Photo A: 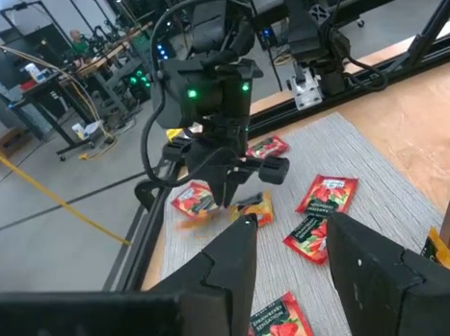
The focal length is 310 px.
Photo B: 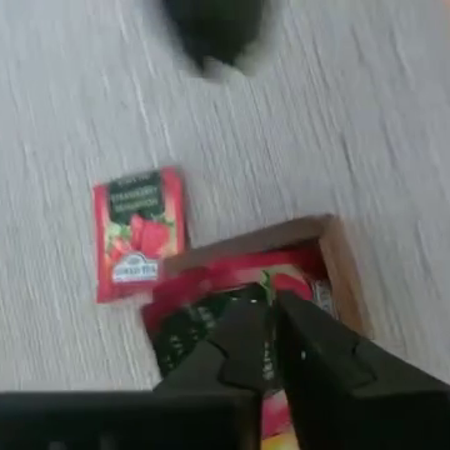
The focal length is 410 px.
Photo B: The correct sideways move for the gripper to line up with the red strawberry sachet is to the left.
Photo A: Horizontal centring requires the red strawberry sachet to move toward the left.
